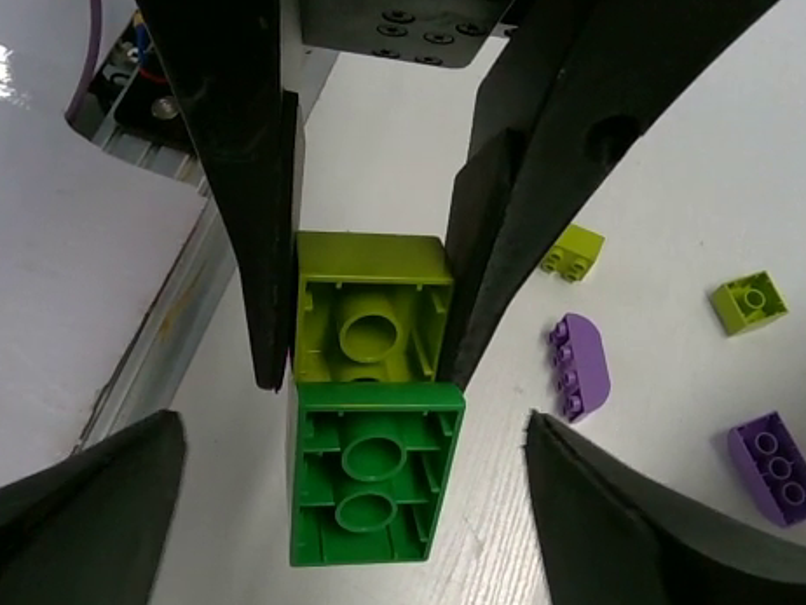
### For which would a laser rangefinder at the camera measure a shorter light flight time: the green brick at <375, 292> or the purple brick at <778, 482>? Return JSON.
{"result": "the green brick"}

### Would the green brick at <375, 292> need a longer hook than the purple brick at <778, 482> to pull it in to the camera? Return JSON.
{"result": "no"}

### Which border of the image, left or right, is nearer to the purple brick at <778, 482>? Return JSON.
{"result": "right"}

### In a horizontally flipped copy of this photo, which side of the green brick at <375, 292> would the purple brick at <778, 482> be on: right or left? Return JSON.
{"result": "left"}

